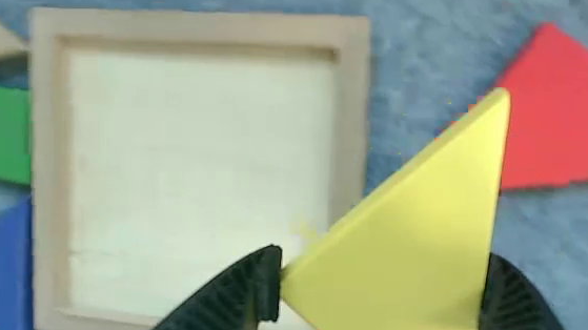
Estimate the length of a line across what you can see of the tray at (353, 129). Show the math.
Real span ~ 12.1 cm
Edge pixels: (31, 175), (363, 182)
Span in pixels = sqrt((363 - 31)**2 + (182 - 175)**2) = 332 px
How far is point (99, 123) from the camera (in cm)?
17.6
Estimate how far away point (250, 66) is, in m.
0.16
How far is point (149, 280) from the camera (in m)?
0.18
